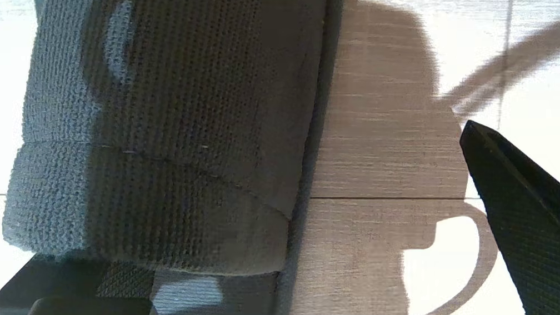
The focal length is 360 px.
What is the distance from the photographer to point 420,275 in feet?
0.511

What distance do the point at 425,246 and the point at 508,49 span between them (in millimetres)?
88

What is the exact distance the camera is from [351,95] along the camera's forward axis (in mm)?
140

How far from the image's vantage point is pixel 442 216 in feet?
0.493

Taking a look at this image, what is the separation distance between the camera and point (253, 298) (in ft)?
0.496

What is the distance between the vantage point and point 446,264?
0.155 metres

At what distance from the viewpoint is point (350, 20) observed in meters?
0.134

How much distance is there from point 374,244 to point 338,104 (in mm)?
62

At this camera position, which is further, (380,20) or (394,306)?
(394,306)

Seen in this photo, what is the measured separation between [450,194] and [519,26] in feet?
0.238

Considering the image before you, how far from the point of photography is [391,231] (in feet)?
0.499

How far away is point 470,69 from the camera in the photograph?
137 millimetres

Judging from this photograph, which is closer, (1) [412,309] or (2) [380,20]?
(2) [380,20]

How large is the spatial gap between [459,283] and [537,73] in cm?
9.6

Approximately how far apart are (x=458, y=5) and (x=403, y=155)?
62 millimetres

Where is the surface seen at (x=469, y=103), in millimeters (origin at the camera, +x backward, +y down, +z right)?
(-140, -22, 77)

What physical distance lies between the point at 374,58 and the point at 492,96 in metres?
0.051

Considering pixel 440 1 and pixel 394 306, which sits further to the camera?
pixel 394 306

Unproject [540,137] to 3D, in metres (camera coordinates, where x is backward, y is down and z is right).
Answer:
(-0.143, -0.008, 0.109)

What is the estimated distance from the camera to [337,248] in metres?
0.154

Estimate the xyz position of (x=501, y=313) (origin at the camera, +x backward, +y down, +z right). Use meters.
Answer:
(-0.160, 0.071, 0.101)
